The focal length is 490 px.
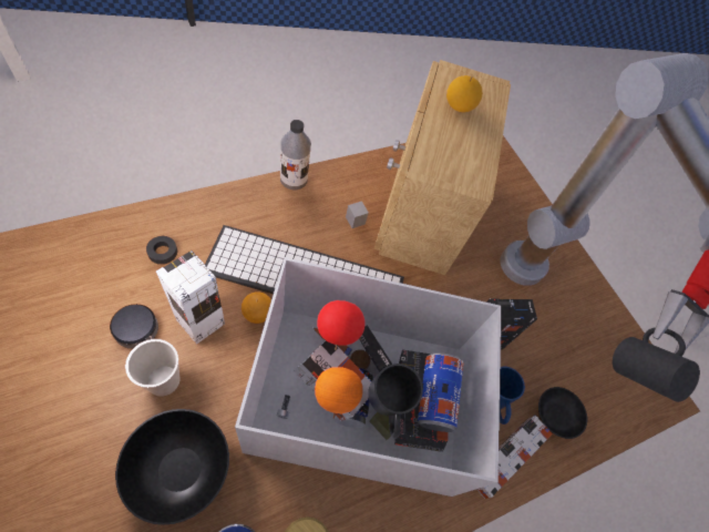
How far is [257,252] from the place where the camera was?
110.9 cm

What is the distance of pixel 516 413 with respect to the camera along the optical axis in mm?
1027

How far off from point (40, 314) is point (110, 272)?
15.1cm

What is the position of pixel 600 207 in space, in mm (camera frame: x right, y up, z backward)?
(1303, 307, -2611)

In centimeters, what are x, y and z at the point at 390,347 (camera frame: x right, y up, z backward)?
(7.7, -17.4, -105.7)

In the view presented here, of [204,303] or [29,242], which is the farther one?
[29,242]

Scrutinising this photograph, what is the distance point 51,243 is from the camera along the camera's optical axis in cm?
106.6

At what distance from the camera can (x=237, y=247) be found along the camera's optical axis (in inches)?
43.61

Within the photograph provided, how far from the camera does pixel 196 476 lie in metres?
0.879

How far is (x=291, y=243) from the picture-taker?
1.154m

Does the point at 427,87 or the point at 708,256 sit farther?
the point at 427,87

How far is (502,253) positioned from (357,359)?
0.472m

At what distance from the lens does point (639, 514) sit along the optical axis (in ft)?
6.080

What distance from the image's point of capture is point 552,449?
100.1 centimetres

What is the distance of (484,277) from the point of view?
118.5cm

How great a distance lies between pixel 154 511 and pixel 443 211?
2.440 ft

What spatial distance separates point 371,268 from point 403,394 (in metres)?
0.346

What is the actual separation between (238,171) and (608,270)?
1.862 meters

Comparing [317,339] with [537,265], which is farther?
[537,265]

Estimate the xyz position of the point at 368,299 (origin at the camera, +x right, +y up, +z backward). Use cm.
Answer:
(2.7, -6.5, -95.2)

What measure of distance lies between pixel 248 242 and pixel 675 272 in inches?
89.86
